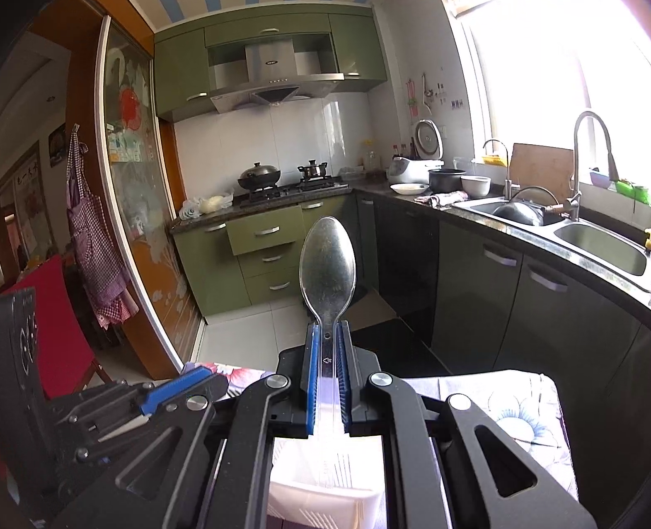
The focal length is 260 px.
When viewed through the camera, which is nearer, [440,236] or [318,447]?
[318,447]

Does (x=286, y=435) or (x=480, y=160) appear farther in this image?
(x=480, y=160)

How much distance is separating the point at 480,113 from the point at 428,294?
1.110 meters

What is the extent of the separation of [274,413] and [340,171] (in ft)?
7.367

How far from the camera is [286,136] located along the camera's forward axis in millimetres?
1927

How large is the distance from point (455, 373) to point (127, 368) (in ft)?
6.822

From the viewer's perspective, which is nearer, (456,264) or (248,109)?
(456,264)

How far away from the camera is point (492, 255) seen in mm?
644

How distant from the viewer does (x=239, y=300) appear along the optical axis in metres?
1.772

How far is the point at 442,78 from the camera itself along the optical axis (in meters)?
1.162

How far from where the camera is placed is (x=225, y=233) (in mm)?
1545

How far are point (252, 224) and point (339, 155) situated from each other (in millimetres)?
1091

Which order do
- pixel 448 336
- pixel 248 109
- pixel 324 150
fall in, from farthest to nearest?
pixel 324 150, pixel 248 109, pixel 448 336

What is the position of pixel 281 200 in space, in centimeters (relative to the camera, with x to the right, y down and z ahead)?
(-28.0, -40.7, 157.3)

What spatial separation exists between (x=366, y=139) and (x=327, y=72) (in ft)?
2.354

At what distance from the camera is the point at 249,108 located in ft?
5.771

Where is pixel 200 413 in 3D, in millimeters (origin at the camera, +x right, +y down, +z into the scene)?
(-37, 44, 60)

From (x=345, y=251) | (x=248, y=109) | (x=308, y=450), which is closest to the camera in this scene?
(x=345, y=251)

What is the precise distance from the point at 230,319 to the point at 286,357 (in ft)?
6.227

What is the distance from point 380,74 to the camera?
1553 millimetres

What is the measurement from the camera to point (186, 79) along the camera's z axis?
1252 millimetres

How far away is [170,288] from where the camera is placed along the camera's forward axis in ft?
4.446

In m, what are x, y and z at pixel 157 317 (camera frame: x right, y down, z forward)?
(-0.867, 0.268, 1.095)
